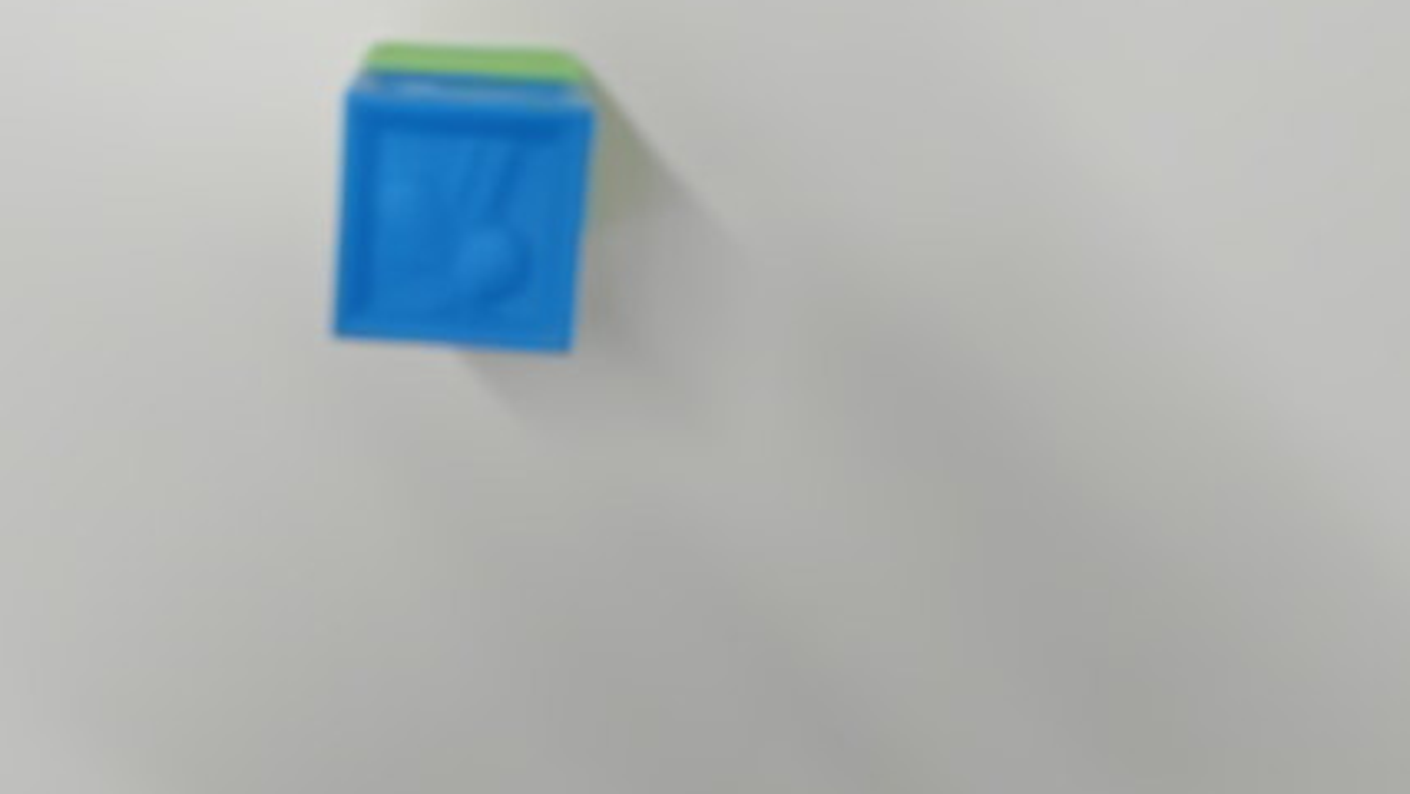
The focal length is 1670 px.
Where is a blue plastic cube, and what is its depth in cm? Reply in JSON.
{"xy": [468, 140], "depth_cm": 35.9}
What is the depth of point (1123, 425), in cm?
48.6
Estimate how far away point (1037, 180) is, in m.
0.466
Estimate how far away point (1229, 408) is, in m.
0.485
